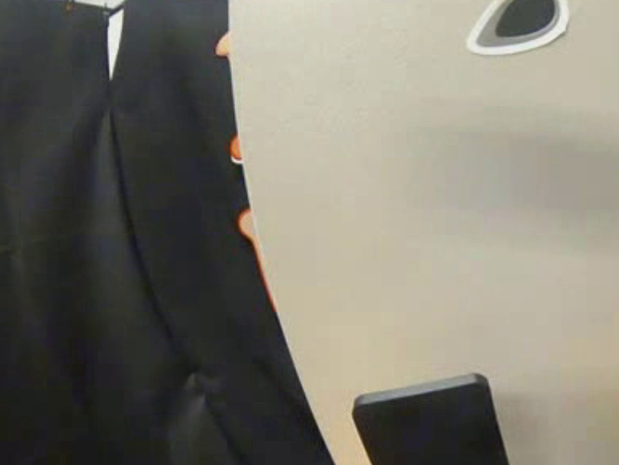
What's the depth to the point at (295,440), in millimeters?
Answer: 917 mm.
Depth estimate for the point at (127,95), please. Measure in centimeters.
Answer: 100.2 cm.
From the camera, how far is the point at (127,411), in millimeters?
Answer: 957 mm.
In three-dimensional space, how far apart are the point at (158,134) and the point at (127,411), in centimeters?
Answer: 58.1 cm.
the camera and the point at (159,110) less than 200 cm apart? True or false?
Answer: True.
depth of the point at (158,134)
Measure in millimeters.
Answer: 959 mm.
